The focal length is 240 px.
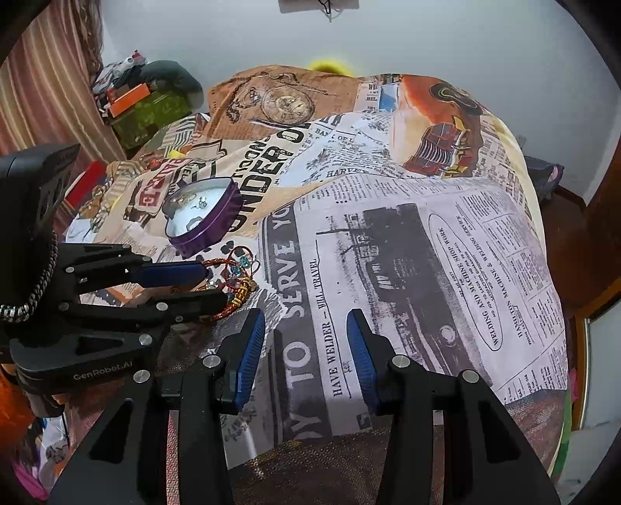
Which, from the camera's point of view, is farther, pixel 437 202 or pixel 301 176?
pixel 301 176

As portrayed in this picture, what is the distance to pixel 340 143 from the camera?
32.7 cm

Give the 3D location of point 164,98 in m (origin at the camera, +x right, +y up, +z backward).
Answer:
(-0.928, 1.059, -1.144)

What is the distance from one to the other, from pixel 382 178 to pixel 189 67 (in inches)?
68.58

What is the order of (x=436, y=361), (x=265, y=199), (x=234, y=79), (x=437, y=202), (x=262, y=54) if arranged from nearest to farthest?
(x=436, y=361), (x=437, y=202), (x=265, y=199), (x=234, y=79), (x=262, y=54)

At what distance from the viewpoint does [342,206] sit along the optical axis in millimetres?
202

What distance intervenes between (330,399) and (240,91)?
63.3cm

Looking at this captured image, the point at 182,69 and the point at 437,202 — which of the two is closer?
the point at 437,202

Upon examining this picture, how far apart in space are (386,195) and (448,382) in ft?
0.592

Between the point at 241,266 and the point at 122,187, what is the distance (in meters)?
0.841

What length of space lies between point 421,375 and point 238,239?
164 millimetres

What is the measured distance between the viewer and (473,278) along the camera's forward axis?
6.18 inches

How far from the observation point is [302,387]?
0.114m

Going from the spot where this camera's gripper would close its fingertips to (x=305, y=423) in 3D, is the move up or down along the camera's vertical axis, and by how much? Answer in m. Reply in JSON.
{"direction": "down", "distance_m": 0.047}

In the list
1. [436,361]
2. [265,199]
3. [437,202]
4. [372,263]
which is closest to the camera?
[436,361]

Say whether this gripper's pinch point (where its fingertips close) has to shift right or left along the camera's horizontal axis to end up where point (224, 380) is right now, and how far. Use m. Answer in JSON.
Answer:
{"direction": "left", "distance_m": 0.028}

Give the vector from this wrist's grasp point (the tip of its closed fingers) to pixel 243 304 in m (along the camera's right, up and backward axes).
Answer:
(-0.041, 0.004, -0.029)

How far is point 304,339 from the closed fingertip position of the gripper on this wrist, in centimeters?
1.3

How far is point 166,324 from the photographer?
108 mm

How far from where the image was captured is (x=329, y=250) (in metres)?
0.178

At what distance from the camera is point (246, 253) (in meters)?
0.182

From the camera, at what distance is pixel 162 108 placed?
1.170m

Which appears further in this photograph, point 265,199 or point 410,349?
point 265,199

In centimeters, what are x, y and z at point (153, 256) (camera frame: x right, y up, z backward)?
(-17.8, 0.0, -24.6)

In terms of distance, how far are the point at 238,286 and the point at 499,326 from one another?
0.199 meters

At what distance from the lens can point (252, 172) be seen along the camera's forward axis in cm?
30.2

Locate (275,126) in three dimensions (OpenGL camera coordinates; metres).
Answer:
(-0.061, 0.291, -0.478)
